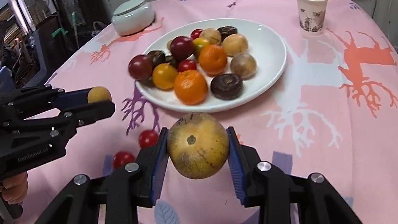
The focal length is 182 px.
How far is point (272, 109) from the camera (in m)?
0.221
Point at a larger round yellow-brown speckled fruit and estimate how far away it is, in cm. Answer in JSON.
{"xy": [197, 144], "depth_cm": 9.4}
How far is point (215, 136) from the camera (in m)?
0.097
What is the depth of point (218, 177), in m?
0.175
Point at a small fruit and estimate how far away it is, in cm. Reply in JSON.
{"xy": [99, 94], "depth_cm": 15.8}
